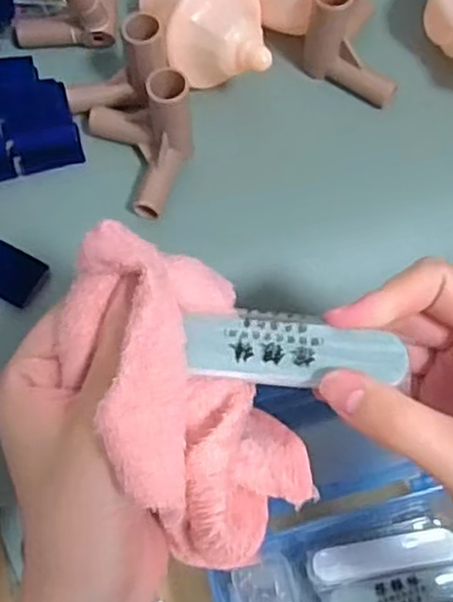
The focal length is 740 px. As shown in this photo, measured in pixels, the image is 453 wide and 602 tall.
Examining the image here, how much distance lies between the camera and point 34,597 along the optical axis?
0.766 ft

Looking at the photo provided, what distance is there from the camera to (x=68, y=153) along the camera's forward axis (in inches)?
14.48

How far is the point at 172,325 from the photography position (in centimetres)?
23.9

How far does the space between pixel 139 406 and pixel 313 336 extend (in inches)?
2.43

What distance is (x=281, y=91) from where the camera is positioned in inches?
15.42

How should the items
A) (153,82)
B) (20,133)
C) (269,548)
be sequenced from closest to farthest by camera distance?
(153,82) < (20,133) < (269,548)

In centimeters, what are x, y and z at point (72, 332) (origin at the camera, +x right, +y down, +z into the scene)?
(-5.2, 1.1, 25.1)

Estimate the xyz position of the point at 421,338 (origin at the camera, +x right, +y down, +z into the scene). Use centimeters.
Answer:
(6.9, 1.3, 26.4)

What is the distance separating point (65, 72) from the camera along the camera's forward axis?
38.8 cm

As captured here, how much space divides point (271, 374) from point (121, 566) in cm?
7.8

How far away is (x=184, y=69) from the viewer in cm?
35.9

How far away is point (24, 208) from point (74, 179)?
0.028 metres

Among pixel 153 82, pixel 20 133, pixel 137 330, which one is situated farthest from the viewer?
pixel 20 133

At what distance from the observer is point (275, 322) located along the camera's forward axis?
247mm

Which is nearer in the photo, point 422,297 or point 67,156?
point 422,297

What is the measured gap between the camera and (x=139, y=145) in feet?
1.194

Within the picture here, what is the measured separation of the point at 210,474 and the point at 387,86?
0.233 metres

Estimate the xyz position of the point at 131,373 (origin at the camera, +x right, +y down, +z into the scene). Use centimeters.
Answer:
(-2.9, 2.2, 22.2)

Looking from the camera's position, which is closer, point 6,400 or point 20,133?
point 6,400

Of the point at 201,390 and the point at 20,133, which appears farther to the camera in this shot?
the point at 20,133

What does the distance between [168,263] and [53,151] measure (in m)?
0.146

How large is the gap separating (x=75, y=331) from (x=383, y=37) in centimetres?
25.3

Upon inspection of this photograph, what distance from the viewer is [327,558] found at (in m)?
0.448
